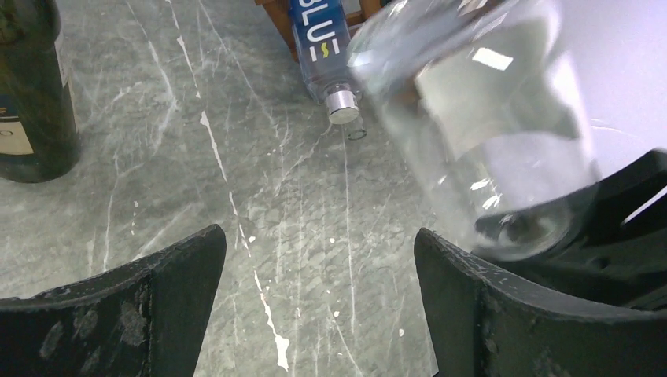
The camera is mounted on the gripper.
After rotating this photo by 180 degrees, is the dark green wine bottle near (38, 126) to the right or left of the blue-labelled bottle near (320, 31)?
right
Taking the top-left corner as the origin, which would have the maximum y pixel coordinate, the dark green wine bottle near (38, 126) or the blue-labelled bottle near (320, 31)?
the dark green wine bottle
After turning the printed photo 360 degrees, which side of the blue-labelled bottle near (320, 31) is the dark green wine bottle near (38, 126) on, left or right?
left
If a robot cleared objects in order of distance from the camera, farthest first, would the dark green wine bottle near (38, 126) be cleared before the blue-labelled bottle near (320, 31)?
no
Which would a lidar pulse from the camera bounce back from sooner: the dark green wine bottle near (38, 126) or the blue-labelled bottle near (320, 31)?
the dark green wine bottle
